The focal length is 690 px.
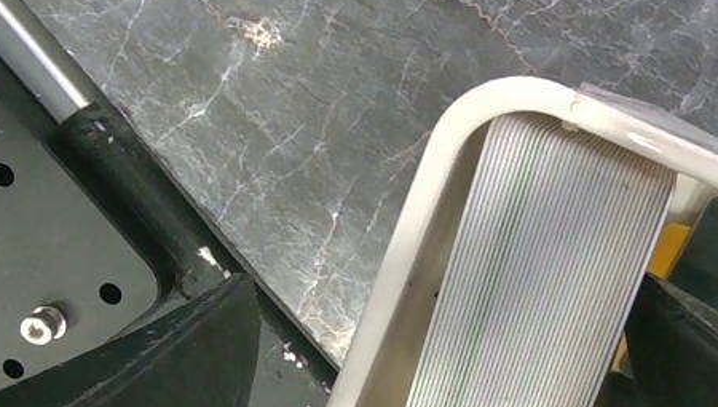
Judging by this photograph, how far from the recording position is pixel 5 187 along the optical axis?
19.1 centimetres

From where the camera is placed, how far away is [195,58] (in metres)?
0.179

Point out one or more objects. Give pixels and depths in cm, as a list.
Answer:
- card holder [398, 335]: 12.8 cm

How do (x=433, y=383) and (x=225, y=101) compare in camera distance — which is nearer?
(x=433, y=383)

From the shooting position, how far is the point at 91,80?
18.7cm

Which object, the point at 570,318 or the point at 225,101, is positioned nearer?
the point at 570,318

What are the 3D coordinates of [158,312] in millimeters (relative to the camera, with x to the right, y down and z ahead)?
(-55, 30, 201)

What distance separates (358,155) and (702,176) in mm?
92

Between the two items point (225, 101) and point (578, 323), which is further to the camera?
point (225, 101)

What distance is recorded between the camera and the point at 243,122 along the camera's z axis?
18.2 cm

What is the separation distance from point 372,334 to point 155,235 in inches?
3.56

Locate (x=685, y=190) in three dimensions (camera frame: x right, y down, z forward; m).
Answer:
(0.080, -0.003, 0.159)

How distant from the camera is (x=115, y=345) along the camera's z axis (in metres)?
0.108

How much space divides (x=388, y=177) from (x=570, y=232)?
0.069 m

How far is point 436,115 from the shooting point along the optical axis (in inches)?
6.73

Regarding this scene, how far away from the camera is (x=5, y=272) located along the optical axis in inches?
7.82

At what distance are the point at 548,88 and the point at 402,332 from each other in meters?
0.052

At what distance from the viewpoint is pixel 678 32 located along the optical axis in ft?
0.504
